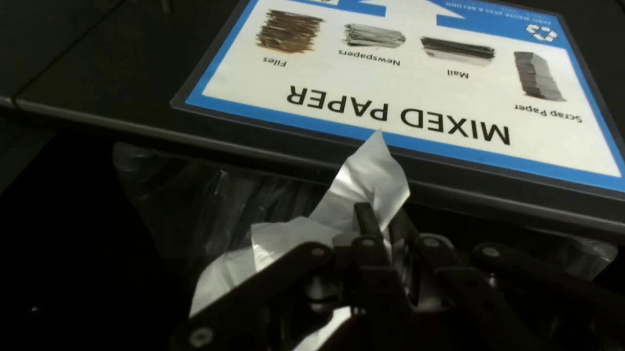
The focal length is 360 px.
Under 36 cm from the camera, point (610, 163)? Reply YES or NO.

YES

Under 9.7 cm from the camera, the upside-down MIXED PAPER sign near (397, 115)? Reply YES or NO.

NO

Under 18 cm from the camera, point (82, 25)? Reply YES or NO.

NO

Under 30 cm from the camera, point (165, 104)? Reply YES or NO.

YES

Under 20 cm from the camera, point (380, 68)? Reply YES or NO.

NO

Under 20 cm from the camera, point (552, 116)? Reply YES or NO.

NO

